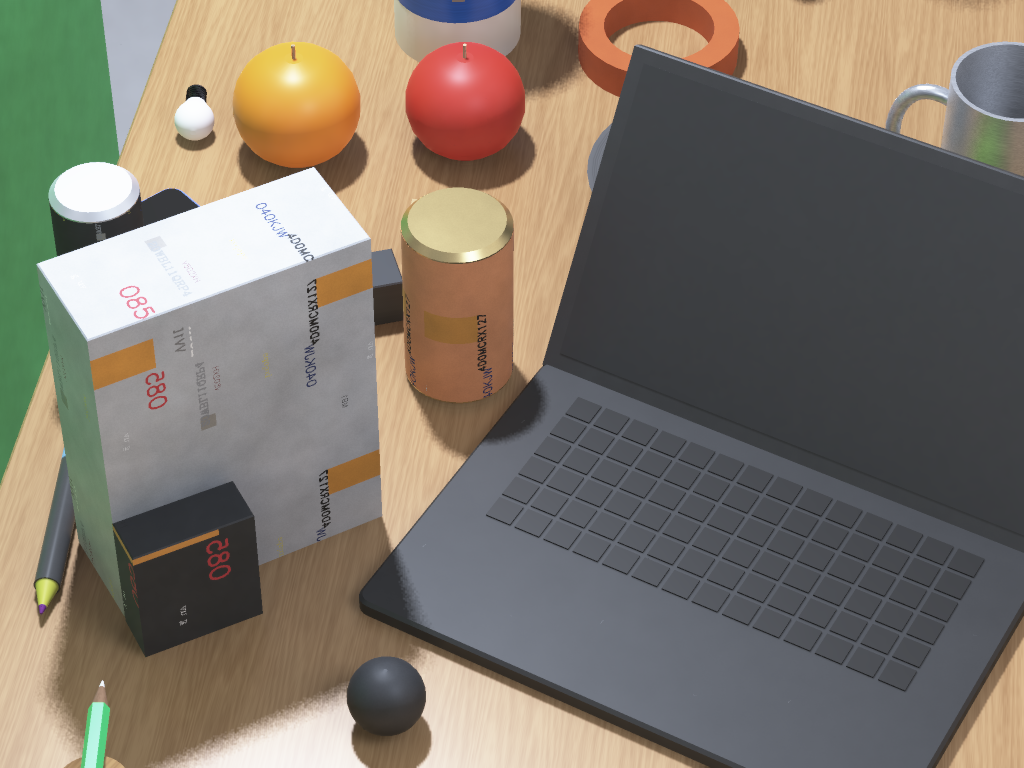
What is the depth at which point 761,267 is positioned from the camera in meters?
1.659

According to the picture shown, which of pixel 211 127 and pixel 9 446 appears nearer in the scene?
pixel 211 127

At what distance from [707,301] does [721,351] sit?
3.1 cm

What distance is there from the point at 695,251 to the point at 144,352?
1.207 ft

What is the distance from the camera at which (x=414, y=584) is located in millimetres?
1597

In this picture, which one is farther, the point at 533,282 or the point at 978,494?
the point at 533,282

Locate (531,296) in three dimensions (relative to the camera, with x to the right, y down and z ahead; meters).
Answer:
(0.012, -0.055, 1.786)

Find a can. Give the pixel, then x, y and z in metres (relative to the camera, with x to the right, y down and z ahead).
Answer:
(458, 294), at (-0.031, -0.052, 1.650)

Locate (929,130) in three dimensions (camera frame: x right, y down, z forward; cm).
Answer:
(28.0, -17.0, 190.5)

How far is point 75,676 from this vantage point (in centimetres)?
156.4

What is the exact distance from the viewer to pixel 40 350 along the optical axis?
8.606 ft

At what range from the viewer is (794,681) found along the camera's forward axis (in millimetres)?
1548

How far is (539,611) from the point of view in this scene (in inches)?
62.34

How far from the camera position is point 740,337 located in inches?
65.74

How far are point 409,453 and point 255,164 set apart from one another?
11.32 inches

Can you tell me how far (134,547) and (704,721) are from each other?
0.320m

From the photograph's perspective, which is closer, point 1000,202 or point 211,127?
point 1000,202

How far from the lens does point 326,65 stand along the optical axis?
1836mm

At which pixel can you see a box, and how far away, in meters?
(221,367), 1.504 meters
